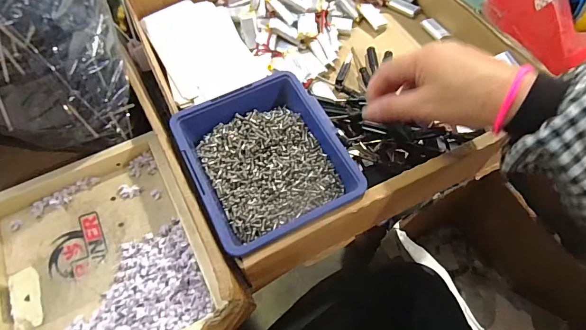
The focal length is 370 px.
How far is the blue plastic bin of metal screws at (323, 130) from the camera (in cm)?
32.1
